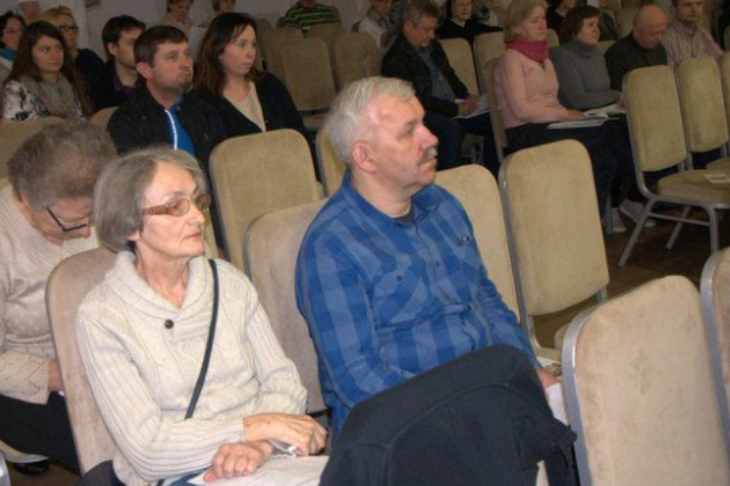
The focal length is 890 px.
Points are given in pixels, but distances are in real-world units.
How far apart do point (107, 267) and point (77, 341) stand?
19 centimetres

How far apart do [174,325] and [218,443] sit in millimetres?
243

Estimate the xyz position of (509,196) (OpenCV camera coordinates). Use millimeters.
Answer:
(420, -135, 2614)

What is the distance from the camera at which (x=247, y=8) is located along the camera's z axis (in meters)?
11.0

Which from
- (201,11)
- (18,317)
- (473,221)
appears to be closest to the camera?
(18,317)

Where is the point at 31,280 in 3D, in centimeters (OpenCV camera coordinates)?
(-79, 9, 206)

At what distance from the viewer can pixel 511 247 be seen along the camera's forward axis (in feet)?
8.76

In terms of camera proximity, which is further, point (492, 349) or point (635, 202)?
point (635, 202)

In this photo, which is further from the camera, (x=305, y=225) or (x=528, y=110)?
(x=528, y=110)

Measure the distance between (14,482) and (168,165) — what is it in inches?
59.4

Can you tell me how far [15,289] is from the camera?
6.74ft

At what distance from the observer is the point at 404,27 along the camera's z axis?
538 cm

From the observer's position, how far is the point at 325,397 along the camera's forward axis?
2.09 meters

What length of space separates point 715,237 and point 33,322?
3.12m

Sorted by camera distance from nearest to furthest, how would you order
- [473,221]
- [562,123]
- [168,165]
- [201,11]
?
[168,165] < [473,221] < [562,123] < [201,11]

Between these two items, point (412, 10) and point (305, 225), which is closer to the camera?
point (305, 225)

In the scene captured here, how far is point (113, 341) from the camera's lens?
163 cm

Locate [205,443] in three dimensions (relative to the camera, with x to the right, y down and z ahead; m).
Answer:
(-0.30, 0.37, 1.63)

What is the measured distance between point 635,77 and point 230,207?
2215 mm

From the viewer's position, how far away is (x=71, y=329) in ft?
5.73

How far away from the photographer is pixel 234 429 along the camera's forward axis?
1.65 meters

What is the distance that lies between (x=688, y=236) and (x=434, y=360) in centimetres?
359

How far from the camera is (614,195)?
544 cm
